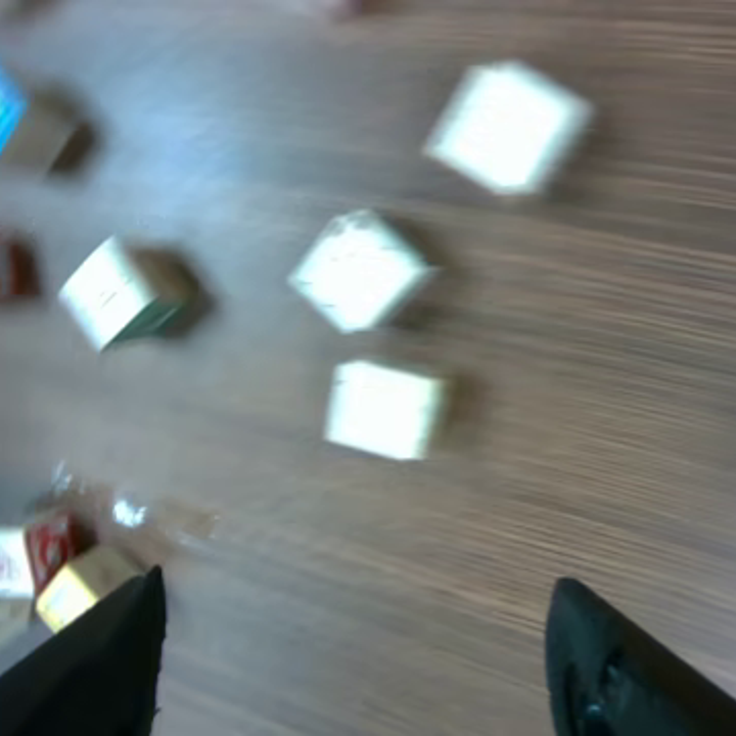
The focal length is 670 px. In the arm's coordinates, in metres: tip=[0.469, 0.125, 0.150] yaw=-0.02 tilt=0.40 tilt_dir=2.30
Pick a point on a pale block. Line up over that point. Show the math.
Pale block: at (514, 121)
Spot straight below the gripper: (477, 403)
Error right in the picture ≈ 0.012 m
Error up in the picture ≈ 0.093 m
Picture right, in the arm's axes = (cos(yaw), sin(yaw)) = (cos(-0.02), sin(-0.02)) = (1.000, -0.020)
Picture up, in the arm's axes = (-sin(yaw), cos(yaw)) = (0.020, 1.000)
Move = error right × picture right + error up × picture up = 0.012 × (1.000, -0.020) + 0.093 × (0.020, 1.000) = (0.014, 0.093) m
Goal = tip + move = (0.469, 0.125) + (0.014, 0.093) = (0.483, 0.218) m
Length of the move = √(0.014² + 0.093²) = 0.094 m
Lined up before the move (within 0.02 m)? 0.094 ≥ 0.02, so no
